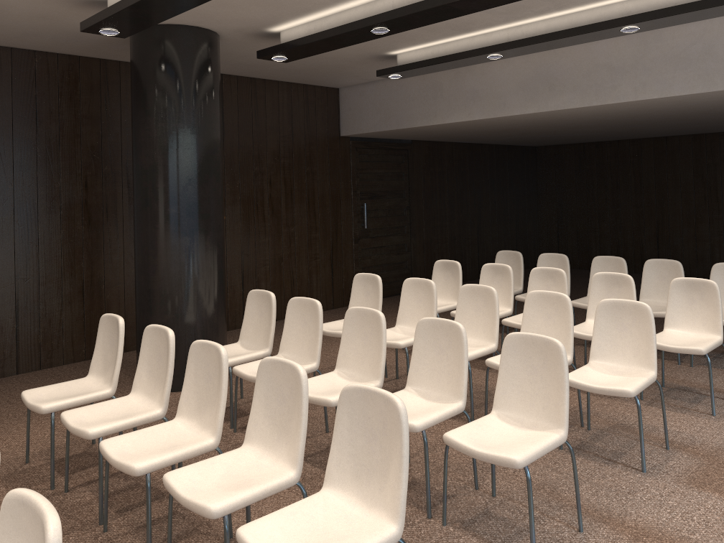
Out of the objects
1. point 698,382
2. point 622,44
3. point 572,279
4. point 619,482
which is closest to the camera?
point 619,482

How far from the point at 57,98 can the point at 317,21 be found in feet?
9.55

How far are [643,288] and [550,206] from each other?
6457 millimetres

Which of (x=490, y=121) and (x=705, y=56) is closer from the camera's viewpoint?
(x=705, y=56)

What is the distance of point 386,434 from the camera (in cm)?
253

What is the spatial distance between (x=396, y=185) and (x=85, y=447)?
6420 mm

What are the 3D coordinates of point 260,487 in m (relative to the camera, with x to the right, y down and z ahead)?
(-0.42, 0.87, 2.74)

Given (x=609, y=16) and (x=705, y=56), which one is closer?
(x=609, y=16)

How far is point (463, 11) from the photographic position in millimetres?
4241

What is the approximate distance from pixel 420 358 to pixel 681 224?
8.83 meters

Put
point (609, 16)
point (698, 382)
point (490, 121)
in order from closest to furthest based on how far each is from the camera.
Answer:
1. point (609, 16)
2. point (698, 382)
3. point (490, 121)

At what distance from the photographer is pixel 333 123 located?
8.80 metres

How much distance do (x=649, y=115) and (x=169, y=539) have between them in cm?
686

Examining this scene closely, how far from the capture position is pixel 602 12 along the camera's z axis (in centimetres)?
500

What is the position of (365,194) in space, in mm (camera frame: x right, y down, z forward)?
(49, -1158, 9413)

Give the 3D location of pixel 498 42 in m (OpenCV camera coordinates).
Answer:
(1.30, -2.17, 5.73)

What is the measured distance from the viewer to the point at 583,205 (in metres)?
12.1

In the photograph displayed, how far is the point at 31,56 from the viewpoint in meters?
5.97

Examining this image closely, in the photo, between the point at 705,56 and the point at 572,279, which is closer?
the point at 705,56

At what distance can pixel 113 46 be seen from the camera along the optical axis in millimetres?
5916

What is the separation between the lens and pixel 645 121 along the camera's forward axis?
7.98m

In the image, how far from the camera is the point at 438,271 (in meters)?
6.87

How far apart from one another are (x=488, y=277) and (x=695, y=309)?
194 cm
